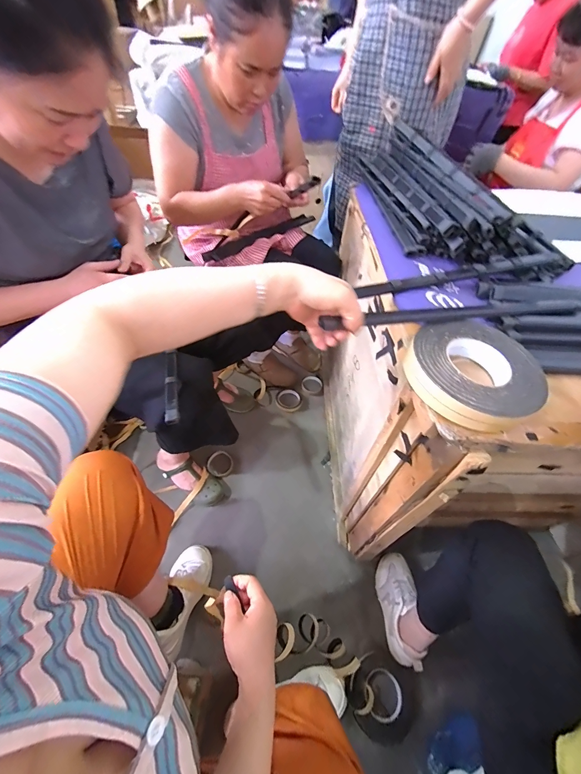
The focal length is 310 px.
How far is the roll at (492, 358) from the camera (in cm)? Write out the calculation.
Endpoints: (405, 377), (546, 377)
Real size ≈ 17.6 cm
Size in the image = 546 - 405 = 141 px
Depth = focal length · real size / size in the image = 310 · 17.6 / 141 = 38.7 cm
